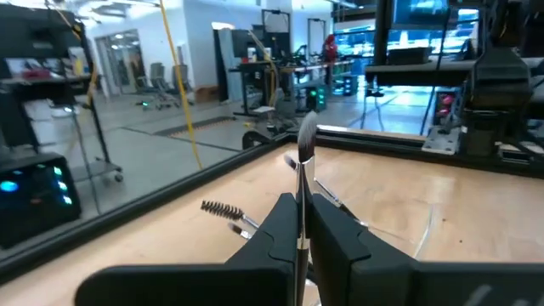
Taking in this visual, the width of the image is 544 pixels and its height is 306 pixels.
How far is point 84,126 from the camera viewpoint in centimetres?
344.8

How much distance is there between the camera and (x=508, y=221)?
1.061ft

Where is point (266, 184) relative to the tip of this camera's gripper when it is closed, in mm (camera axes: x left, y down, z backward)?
(23, 27, -352)

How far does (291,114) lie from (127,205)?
13.325ft

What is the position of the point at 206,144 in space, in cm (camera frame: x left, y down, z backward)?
(86.0, -14.6, -354.0)

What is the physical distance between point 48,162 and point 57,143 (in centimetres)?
163.1

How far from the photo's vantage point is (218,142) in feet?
11.95

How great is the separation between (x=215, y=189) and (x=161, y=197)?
0.272ft

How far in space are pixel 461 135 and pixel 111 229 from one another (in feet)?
1.86

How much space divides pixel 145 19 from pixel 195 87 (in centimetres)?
146.1

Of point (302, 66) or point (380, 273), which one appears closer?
point (380, 273)

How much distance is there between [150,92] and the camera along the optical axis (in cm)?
531.9

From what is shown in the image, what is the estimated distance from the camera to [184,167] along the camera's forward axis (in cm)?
282.1

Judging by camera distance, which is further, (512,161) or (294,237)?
(512,161)

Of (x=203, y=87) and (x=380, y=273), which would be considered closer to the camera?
(x=380, y=273)

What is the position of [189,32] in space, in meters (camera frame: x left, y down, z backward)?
(1.608, -2.343, -5.190)

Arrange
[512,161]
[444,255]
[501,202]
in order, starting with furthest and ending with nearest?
[512,161], [501,202], [444,255]

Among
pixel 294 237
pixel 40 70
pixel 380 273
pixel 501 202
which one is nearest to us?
pixel 380 273

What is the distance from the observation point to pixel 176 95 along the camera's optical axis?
5495 mm

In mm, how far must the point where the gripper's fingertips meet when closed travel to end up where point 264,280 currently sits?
76

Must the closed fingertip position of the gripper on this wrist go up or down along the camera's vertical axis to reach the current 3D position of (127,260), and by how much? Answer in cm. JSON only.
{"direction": "down", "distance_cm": 9.3}

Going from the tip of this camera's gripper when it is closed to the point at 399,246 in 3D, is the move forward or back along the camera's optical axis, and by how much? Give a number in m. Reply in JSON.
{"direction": "forward", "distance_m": 0.185}

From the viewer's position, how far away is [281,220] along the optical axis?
80mm

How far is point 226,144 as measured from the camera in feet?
11.47

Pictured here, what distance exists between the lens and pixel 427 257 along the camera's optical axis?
0.28 metres

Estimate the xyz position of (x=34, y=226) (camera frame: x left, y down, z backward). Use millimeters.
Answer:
(1605, 471, -1824)

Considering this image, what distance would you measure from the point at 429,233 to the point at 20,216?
2.36 m
